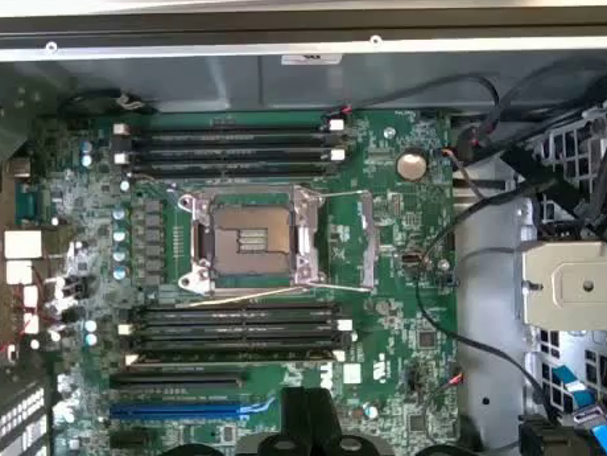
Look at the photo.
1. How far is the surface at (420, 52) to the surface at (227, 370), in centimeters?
About 24.7cm
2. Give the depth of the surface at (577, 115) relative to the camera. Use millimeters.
About 347mm
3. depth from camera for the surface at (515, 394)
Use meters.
About 0.390m
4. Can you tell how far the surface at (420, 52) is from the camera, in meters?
About 0.225m
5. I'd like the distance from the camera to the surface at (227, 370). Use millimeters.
About 364mm
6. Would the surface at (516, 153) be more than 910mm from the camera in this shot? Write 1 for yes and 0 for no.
0
